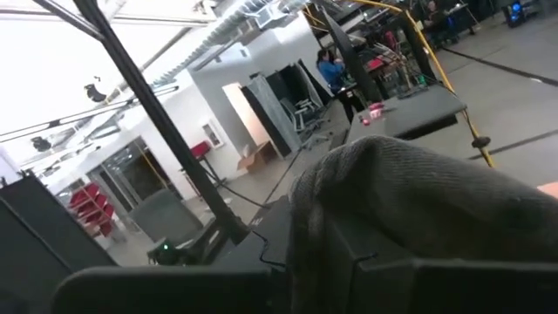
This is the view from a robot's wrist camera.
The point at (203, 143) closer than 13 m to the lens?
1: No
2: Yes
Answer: 2
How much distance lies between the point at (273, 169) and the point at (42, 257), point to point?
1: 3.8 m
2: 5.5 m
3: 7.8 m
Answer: 1
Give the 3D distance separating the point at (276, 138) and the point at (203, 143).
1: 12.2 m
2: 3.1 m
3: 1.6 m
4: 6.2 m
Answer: 3
